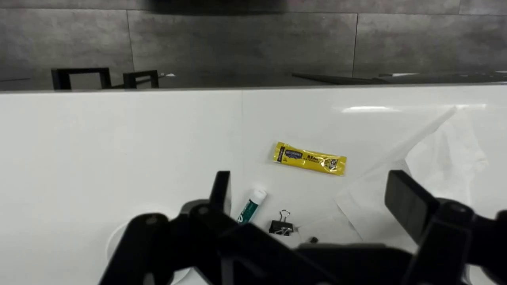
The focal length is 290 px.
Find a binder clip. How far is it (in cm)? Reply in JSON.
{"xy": [282, 228], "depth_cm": 42.9}
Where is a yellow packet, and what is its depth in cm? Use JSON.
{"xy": [323, 162], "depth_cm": 41.1}
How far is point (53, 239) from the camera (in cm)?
41.3
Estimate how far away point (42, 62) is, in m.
1.181
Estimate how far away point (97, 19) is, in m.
1.152
